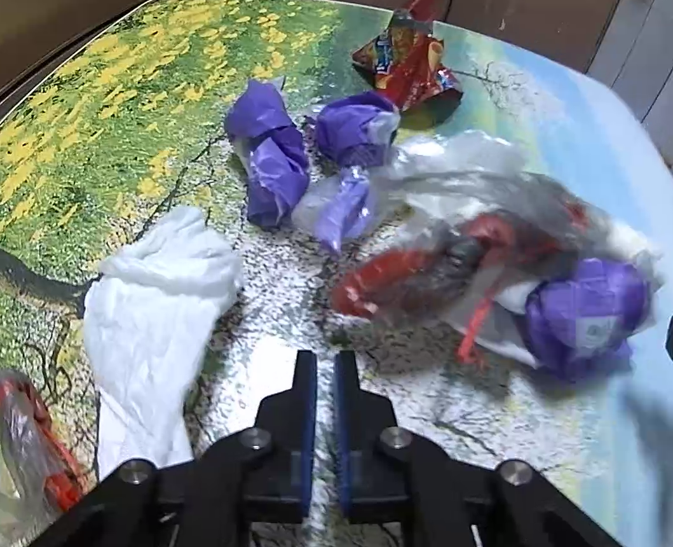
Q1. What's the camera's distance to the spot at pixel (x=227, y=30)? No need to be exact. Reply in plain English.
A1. Approximately 11 inches.

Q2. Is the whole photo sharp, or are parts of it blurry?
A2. Parts are blurry

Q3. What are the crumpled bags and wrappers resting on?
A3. A tabletop with a nature print

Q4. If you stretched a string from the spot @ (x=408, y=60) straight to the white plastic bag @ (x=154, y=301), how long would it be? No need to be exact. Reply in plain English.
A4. ~7 inches

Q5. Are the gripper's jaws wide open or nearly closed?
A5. Nearly closed

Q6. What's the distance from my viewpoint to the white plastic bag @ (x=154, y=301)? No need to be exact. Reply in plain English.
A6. About 5 inches.

